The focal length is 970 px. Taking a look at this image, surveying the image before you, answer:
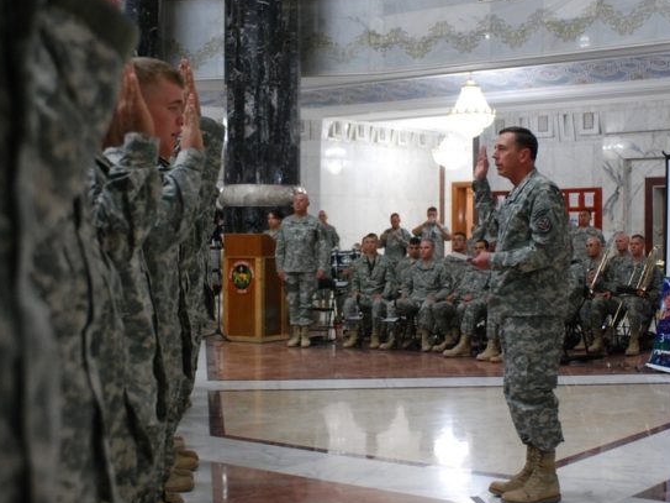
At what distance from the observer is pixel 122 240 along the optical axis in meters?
1.99

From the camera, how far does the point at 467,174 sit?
20.9 metres

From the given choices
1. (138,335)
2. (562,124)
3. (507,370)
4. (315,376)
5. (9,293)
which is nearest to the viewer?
(9,293)

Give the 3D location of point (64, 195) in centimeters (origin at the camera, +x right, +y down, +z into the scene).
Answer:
(-27, -5, 96)

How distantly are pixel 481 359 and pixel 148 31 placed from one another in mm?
7155

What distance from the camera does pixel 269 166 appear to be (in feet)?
38.5

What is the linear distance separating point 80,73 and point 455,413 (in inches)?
224

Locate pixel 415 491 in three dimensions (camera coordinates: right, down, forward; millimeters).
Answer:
(368, 1097, 4433)

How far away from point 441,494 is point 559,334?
902 mm

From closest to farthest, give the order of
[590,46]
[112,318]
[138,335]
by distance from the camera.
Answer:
1. [112,318]
2. [138,335]
3. [590,46]

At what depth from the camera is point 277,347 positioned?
10.5 m

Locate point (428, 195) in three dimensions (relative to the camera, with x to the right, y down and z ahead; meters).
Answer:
(2.04, -1.21, 20.97)

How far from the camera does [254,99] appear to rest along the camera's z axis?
11786 millimetres

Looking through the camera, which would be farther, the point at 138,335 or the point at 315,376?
the point at 315,376

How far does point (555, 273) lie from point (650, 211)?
1121 cm

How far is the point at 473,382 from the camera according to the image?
25.8 ft

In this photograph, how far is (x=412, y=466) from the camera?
494cm

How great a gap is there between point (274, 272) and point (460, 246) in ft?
7.16

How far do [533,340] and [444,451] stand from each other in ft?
4.29

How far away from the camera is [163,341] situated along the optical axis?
111 inches

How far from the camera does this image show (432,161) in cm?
2102

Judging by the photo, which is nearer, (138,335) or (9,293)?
(9,293)

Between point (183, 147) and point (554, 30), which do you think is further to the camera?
point (554, 30)
